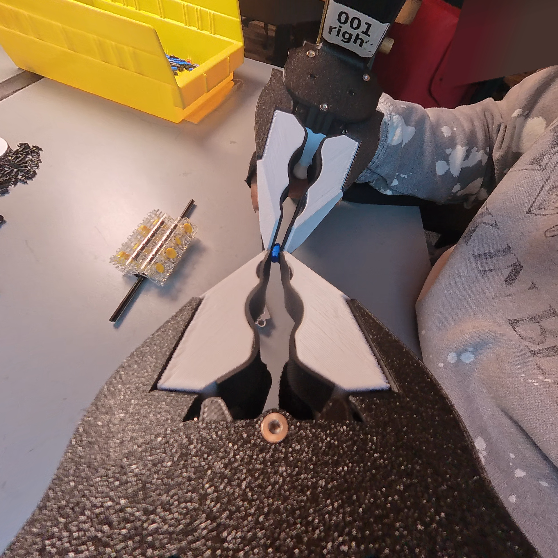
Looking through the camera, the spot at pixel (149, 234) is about 22cm away.
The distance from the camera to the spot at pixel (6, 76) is 34cm.
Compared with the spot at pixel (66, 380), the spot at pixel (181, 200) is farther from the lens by 10cm.
